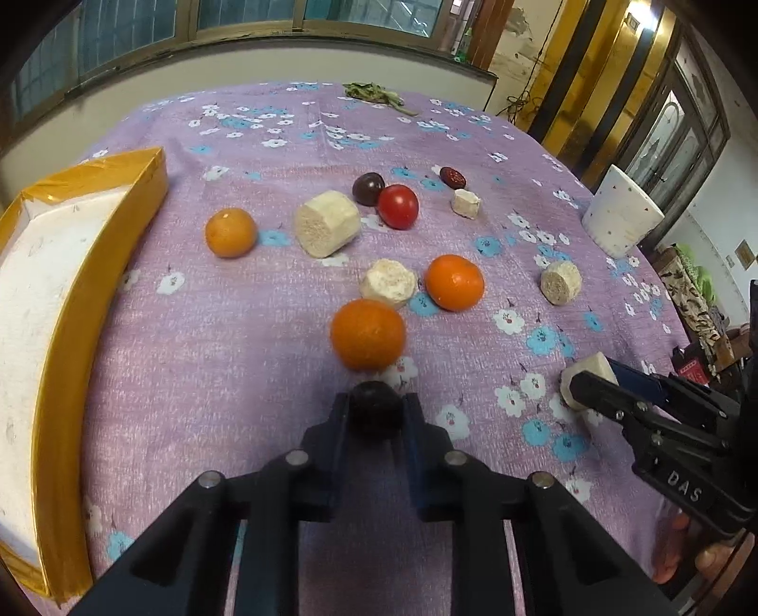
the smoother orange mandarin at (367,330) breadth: 3.3 cm
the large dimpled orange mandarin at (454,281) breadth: 3.5 cm
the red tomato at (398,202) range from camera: 18.5 cm
